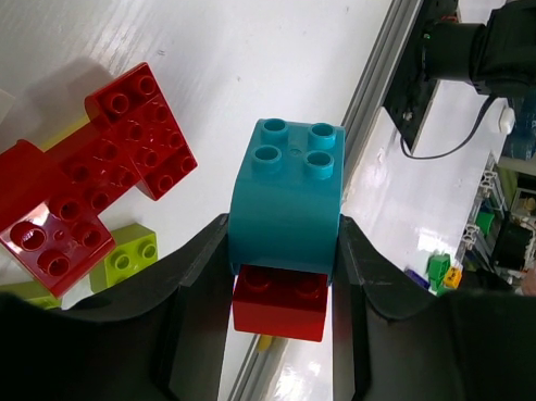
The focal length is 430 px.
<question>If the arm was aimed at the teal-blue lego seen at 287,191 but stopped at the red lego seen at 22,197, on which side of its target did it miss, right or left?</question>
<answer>left</answer>
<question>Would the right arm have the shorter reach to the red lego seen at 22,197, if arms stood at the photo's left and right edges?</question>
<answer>no</answer>
